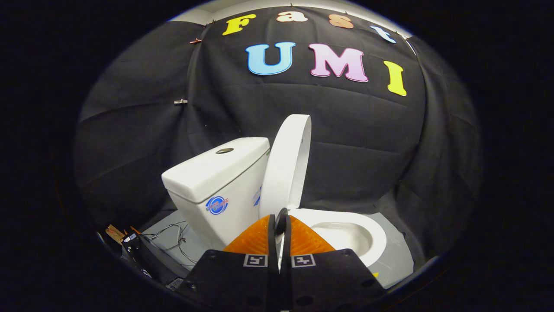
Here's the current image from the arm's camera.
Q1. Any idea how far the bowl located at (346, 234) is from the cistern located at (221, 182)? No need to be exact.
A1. Around 49 cm

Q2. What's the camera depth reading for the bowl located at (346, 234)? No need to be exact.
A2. Around 44 cm

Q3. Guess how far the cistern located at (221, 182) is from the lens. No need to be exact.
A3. Around 26 cm

